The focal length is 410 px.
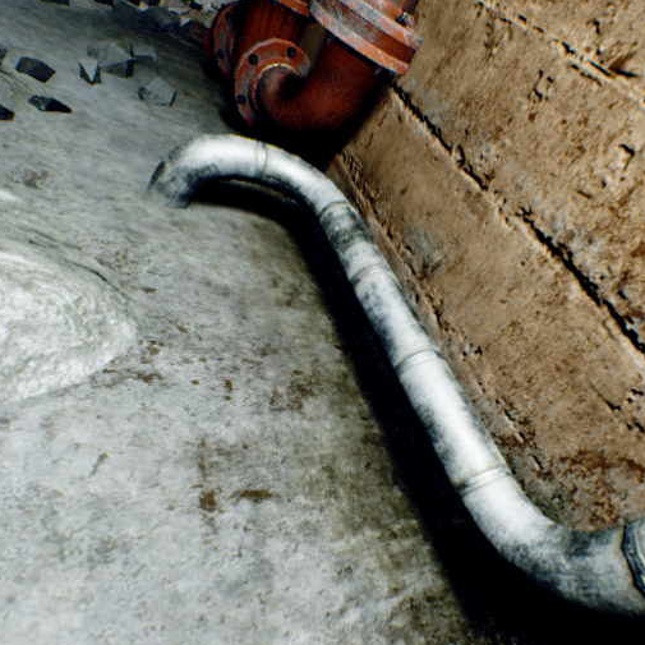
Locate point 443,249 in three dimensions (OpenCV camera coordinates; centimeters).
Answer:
(35, -21, 119)

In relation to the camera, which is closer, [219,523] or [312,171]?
[219,523]

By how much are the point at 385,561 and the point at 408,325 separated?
59 cm

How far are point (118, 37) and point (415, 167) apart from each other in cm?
190

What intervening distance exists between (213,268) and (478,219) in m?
0.81

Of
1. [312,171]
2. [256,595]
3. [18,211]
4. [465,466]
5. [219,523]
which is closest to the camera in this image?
[256,595]

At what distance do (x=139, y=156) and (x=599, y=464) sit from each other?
174 cm

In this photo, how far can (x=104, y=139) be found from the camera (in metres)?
1.58

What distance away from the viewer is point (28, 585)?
0.64 meters

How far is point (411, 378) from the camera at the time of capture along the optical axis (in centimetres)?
103

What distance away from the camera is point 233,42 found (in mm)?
2217

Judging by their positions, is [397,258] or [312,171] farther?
[312,171]

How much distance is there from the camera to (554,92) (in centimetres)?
94

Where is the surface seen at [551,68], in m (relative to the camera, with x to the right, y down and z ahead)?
(0.52, -0.57, 0.96)

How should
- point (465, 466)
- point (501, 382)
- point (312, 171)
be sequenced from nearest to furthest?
point (465, 466)
point (501, 382)
point (312, 171)

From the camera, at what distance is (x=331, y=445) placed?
107 cm

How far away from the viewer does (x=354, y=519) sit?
0.94m

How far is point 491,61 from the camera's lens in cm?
110

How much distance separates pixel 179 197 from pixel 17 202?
1.46 feet

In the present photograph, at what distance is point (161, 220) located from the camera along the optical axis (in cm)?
141

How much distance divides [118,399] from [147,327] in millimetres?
228

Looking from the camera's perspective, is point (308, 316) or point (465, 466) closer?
point (465, 466)

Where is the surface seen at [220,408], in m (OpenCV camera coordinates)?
(-0.25, 0.21, 1.00)
